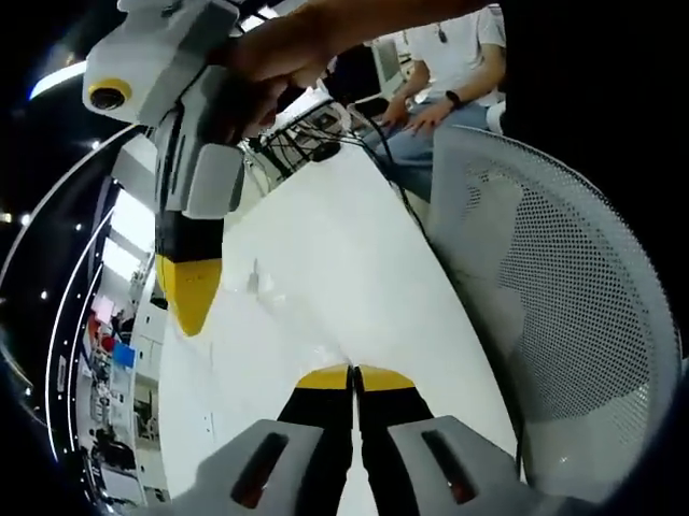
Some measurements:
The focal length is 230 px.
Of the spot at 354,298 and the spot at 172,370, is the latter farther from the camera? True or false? true
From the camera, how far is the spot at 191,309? approximately 9.3 centimeters
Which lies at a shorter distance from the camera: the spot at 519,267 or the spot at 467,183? the spot at 519,267
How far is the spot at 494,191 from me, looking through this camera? approximately 18.1 centimeters
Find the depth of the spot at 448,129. approximately 19.5 centimeters
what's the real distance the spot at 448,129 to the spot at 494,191 approximately 8.1 centimeters
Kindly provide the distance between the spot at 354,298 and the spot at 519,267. approximately 23.4 centimeters
